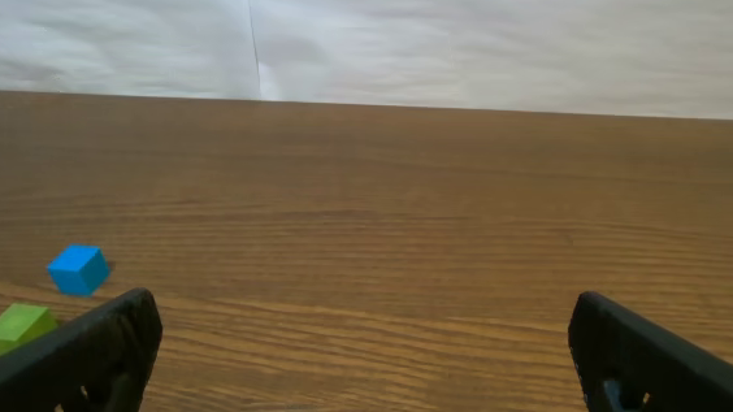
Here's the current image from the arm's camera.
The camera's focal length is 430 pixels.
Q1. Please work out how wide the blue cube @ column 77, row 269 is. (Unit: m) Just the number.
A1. 0.040

